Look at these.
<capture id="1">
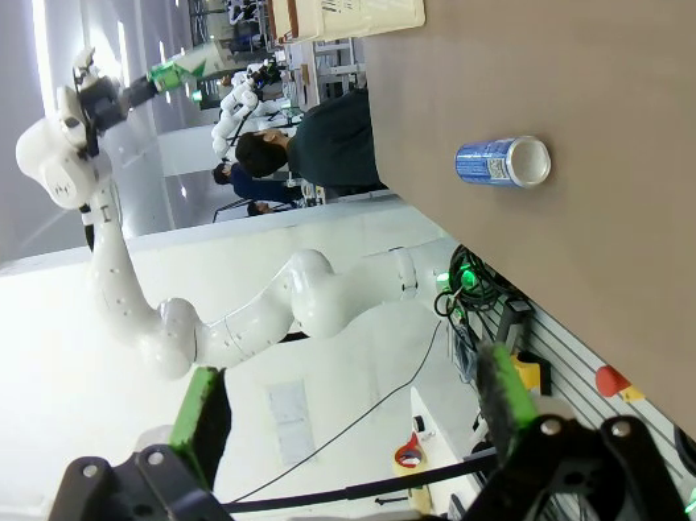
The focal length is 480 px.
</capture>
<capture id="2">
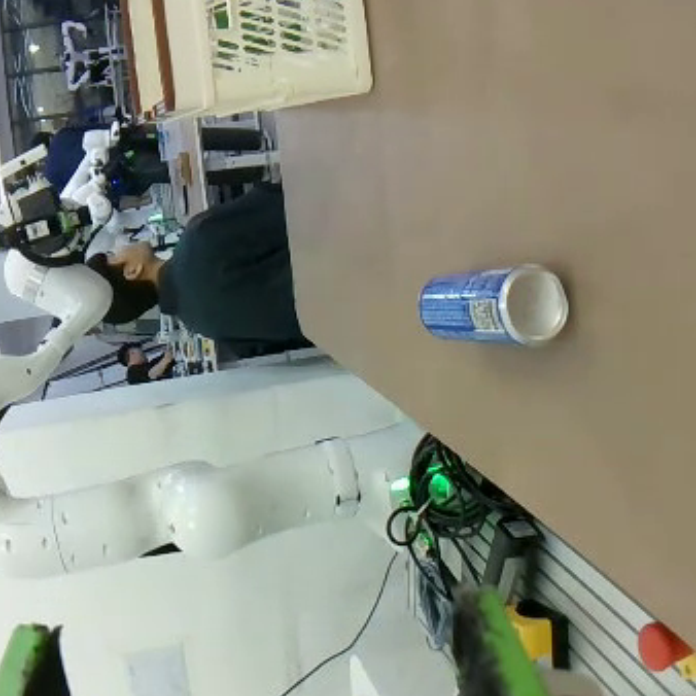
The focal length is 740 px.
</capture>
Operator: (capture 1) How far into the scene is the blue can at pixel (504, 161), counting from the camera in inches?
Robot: Looks like 17.8 inches.
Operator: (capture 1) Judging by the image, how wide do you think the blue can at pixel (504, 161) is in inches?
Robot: Best guess: 1.9 inches.
